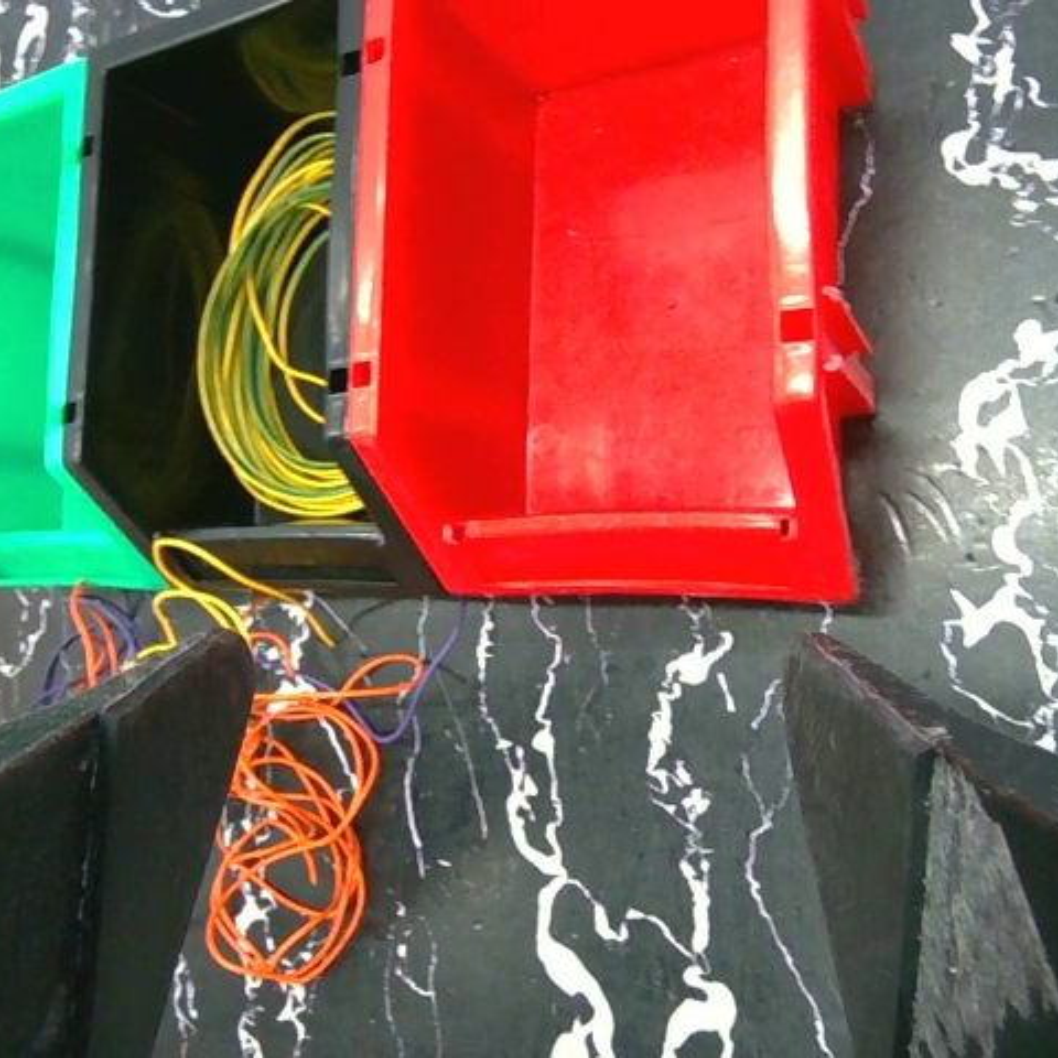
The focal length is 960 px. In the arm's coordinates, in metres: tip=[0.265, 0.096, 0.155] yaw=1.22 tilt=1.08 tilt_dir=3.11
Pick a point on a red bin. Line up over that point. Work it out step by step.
Red bin: at (607, 340)
Spot straight below the gripper: (779, 650)
Gap right in the image: about -0.049 m
Gap up in the image: about 0.097 m
Image right, in the arm's axes = (cos(yaw), sin(yaw)) = (cos(1.22), sin(1.22)) = (0.344, 0.939)
Image up, in the arm's axes = (-sin(yaw), cos(yaw)) = (-0.939, 0.344)
Move = gap right * image right + gap up * image up = -0.049 * (0.344, 0.939) + 0.097 * (-0.939, 0.344) = (-0.108, -0.013) m
Goal = tip + move = (0.265, 0.096) + (-0.108, -0.013) = (0.157, 0.083) m
Distance to move = sqrt((-0.108)^2 + (-0.013)^2) = 0.109 m
Already lined up (within 0.02 m)? 0.109 >= 0.02, so no
